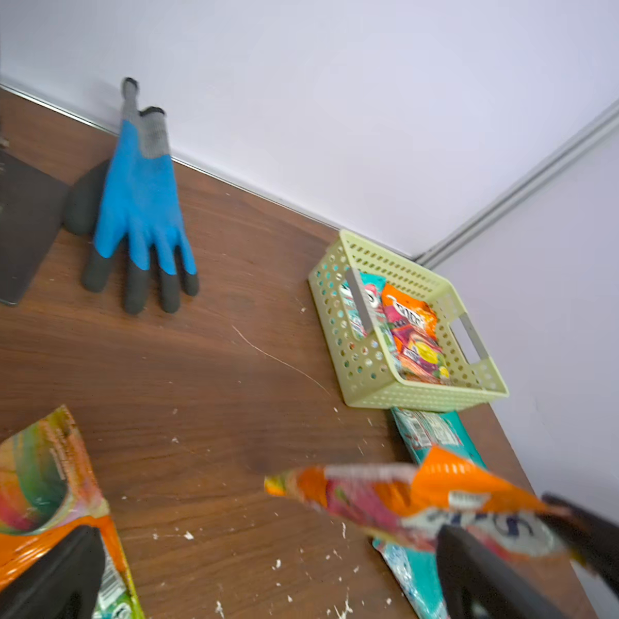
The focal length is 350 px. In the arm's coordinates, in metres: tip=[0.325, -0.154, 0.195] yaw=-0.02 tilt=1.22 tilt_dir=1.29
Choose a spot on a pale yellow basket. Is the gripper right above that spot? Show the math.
Pale yellow basket: pixel (372, 385)
Going straight down, the gripper lands at: (99, 588)
Offset right in the image ≈ 0.230 m
Offset up in the image ≈ 0.182 m
Image right, in the arm's axes = (cos(yaw), sin(yaw)) = (cos(-0.02), sin(-0.02)) = (1.000, -0.020)
Image up, in the arm's axes = (-sin(yaw), cos(yaw)) = (0.020, 1.000)
Move = offset right × image right + offset up × image up = 0.230 × (1.000, -0.020) + 0.182 × (0.020, 1.000) = (0.234, 0.177) m
Goal = tip + move = (0.325, -0.154) + (0.234, 0.177) = (0.559, 0.023) m
Distance to move = √(0.234² + 0.177²) = 0.293 m
Lined up (within 0.02 m)? 0.293 ≥ 0.02, so no
